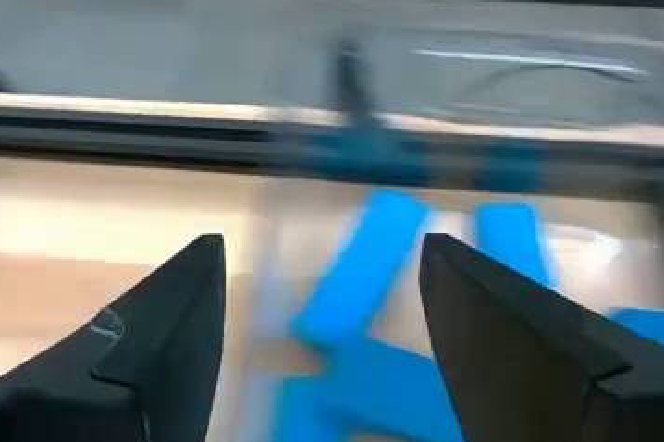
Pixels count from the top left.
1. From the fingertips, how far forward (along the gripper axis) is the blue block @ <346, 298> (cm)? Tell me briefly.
11.3 centimeters from the fingertips.
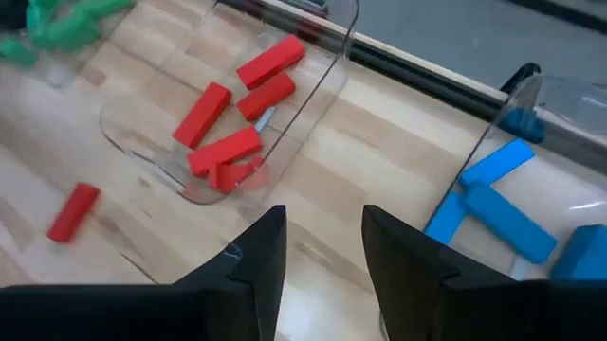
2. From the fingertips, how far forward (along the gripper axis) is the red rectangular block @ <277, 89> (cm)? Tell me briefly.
29.7 centimeters from the fingertips.
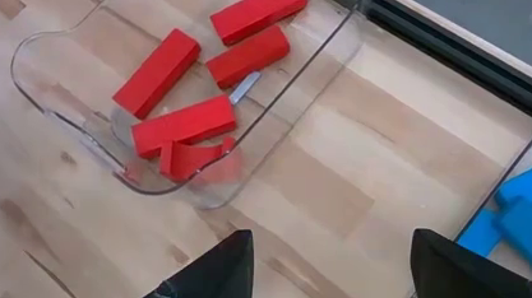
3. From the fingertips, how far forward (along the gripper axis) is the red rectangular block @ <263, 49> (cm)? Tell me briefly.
29.6 centimeters from the fingertips.
